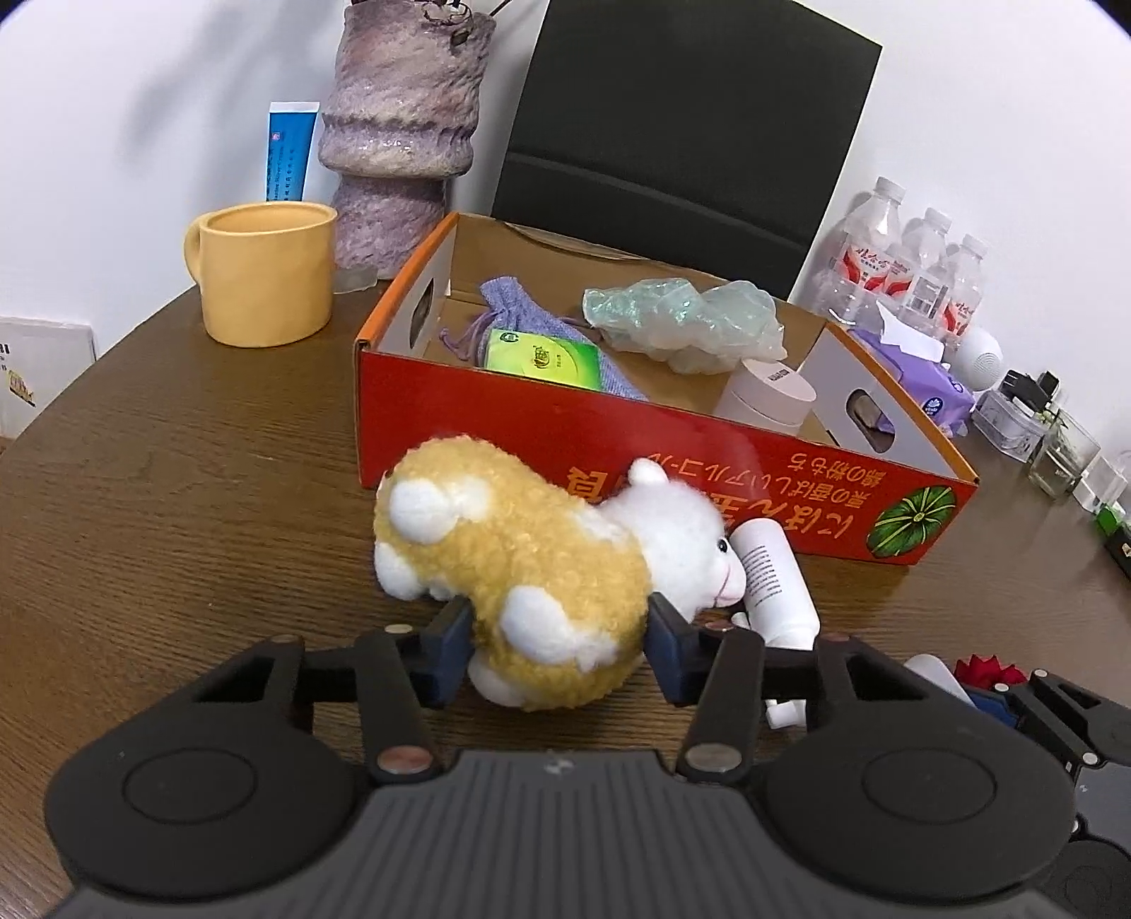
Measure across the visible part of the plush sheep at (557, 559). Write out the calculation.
True size ≈ 8.5 cm
Opposite edges: (469, 437), (635, 667)
Size in pixels = √((635 − 469)² + (667 − 437)²) = 284 px
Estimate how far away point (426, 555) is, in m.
0.149
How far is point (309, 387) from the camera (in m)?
0.271
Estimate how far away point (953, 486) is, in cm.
23.1
